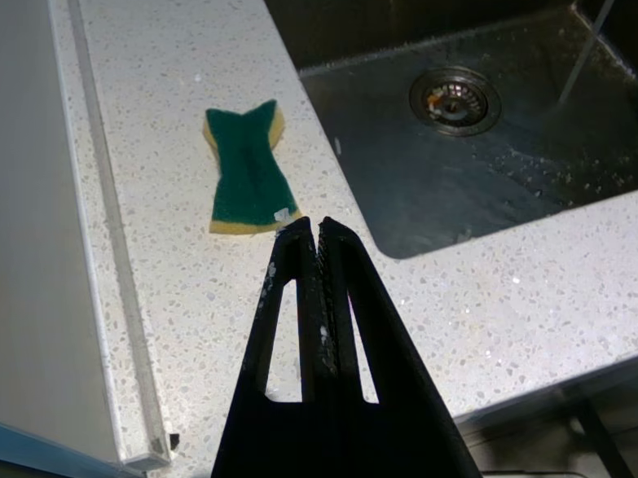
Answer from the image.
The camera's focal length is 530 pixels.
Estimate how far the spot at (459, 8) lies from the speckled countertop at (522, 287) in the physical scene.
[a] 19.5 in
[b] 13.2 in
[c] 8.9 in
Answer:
a
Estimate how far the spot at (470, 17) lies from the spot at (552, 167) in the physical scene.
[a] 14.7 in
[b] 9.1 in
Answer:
b
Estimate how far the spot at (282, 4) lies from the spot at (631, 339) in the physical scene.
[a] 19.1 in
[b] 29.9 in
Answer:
a
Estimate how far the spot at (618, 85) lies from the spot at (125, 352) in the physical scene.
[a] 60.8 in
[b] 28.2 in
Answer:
b
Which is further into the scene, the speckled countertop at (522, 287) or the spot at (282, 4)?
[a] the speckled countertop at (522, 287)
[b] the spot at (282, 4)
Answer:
b
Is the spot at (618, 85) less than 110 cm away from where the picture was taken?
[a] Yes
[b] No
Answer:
a
